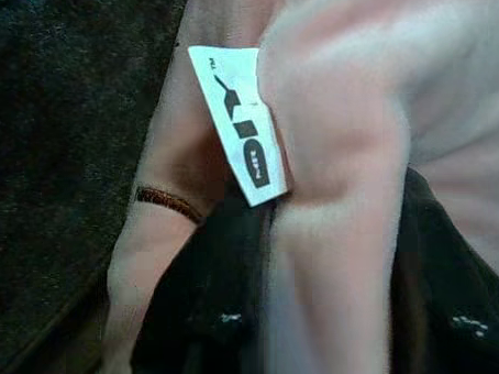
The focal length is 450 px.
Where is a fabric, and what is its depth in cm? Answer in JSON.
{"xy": [395, 3], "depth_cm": 9.3}
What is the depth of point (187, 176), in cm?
10.5
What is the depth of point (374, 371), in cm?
6.3
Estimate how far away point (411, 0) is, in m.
0.095
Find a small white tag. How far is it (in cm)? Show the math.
Position in the image: (226, 72)
Endpoints: (222, 48), (275, 196)
Size in the image = √((275 − 222)² + (196 − 48)²) = 157 px
Actual size ≈ 3.1 cm
Depth = focal length × actual size / size in the image = 450 × 3.1 / 157 = 8.9 cm
